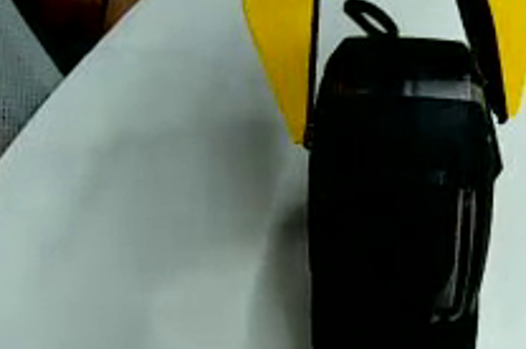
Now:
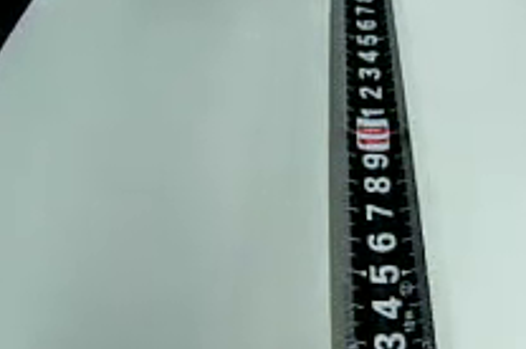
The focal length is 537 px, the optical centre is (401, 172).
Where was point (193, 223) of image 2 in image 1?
out of view
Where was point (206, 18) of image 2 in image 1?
out of view
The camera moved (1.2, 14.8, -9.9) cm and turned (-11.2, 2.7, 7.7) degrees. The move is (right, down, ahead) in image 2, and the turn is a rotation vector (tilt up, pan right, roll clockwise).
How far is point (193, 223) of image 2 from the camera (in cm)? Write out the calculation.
Match in image 1: out of view, so can't triangulate
Estimated depth ~ 17.0 cm
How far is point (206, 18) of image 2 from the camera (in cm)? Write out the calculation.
Match in image 1: out of view, so can't triangulate
Estimated depth ~ 23.7 cm
